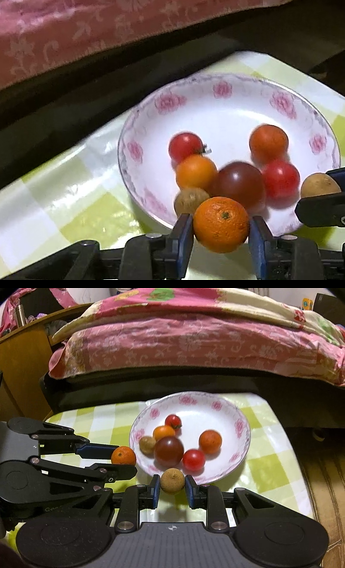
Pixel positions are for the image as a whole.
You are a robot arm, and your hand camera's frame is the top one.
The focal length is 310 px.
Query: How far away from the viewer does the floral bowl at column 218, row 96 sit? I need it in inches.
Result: 12 in
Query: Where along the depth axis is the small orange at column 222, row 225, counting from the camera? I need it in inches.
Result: 5 in
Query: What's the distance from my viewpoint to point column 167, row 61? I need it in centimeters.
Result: 32 cm
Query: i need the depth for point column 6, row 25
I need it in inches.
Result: 9 in
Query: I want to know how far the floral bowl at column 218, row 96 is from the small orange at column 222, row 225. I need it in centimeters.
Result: 19 cm
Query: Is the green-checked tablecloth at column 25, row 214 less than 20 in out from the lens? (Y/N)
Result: Y
